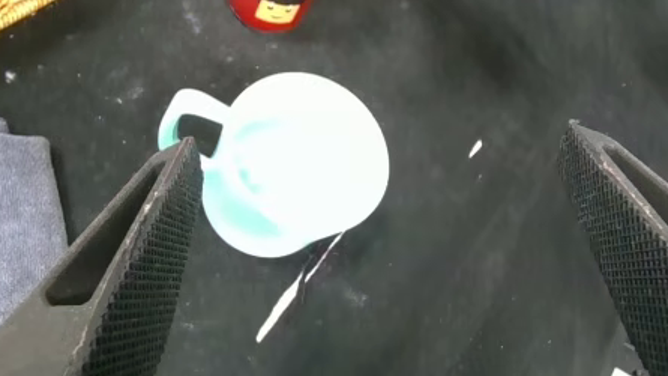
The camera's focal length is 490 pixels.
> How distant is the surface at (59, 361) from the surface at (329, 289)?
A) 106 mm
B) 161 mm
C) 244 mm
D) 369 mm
C) 244 mm
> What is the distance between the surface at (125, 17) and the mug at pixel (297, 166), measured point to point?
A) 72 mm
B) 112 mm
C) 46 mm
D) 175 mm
D) 175 mm
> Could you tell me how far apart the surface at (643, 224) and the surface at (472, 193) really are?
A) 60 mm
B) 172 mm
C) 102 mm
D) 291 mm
D) 291 mm
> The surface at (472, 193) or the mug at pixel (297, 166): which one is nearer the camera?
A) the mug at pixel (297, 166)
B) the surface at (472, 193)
A) the mug at pixel (297, 166)
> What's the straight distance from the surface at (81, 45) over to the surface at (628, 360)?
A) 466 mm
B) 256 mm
A) 466 mm
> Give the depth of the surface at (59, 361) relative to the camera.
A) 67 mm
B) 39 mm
A) 67 mm
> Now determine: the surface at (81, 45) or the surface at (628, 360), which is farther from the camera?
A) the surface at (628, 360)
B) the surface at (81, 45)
A) the surface at (628, 360)
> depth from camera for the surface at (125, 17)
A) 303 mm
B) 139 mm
A) 303 mm
